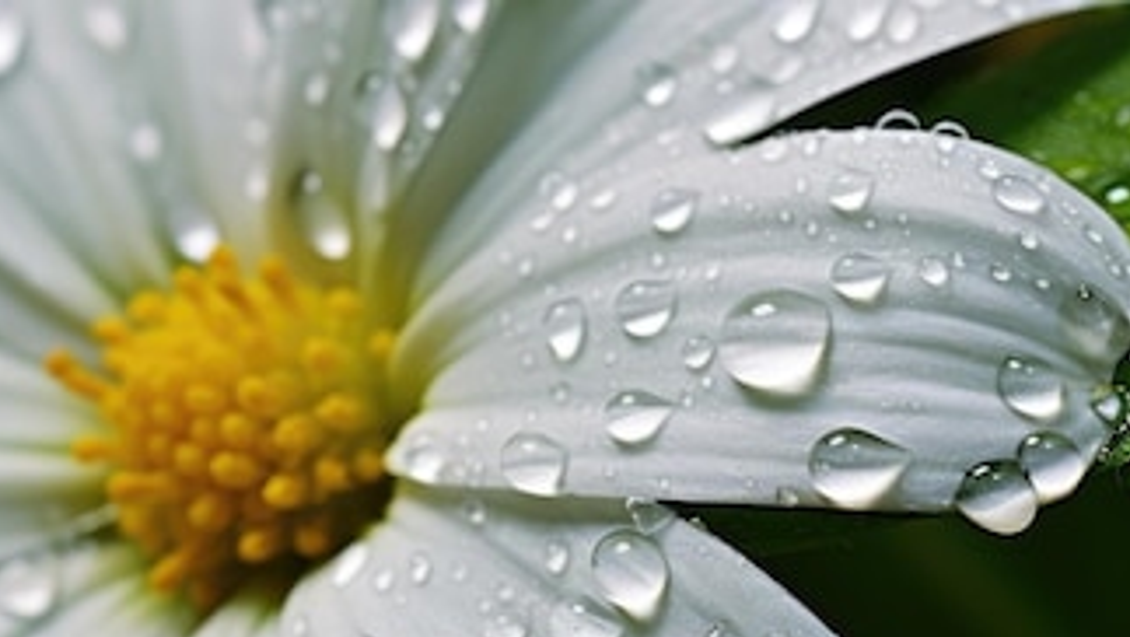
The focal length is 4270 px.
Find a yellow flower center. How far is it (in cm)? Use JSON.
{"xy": [239, 425], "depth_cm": 13.2}
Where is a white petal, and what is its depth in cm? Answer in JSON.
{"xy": [785, 334], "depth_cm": 11.3}
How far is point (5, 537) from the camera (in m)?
0.14
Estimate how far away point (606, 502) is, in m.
0.11
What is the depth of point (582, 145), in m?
0.12
